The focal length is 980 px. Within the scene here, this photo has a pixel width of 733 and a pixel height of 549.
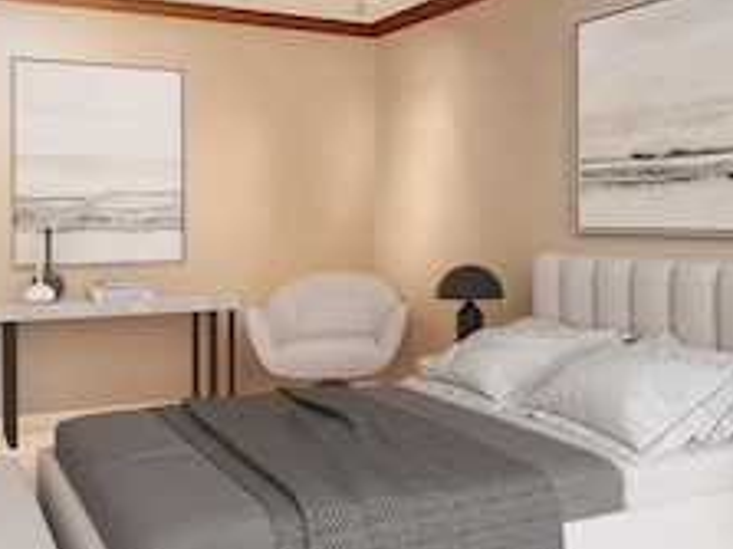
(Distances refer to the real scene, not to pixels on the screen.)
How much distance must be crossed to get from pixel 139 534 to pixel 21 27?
4204 millimetres

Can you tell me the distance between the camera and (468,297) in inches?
194

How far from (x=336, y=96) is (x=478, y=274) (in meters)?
2.20

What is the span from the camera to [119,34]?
6.08 m

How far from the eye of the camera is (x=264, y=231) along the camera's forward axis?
257 inches

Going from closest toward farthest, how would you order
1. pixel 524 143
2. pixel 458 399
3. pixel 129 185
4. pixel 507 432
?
pixel 507 432 → pixel 458 399 → pixel 524 143 → pixel 129 185

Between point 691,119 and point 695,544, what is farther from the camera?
point 691,119

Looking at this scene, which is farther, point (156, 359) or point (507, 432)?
point (156, 359)

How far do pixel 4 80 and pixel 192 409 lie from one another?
2983 millimetres

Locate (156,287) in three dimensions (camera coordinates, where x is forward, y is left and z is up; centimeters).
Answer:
(625, 123, -6)

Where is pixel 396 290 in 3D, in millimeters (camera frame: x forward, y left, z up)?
(6383, -221, -98)

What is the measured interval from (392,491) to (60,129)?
4.05 meters

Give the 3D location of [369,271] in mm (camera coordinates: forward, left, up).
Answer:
(6809, -57, 33)

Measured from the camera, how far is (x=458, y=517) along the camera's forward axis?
103 inches

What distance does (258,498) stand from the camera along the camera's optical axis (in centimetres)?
266

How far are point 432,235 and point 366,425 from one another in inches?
111

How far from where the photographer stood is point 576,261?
14.4 feet

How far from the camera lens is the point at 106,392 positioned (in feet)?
20.5

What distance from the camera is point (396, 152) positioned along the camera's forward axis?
6.46 meters

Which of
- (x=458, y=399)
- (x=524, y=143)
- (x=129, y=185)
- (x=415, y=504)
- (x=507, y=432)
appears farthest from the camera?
(x=129, y=185)

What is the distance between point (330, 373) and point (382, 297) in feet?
2.18

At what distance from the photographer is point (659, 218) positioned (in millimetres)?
4005

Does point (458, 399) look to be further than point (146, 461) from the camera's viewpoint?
Yes
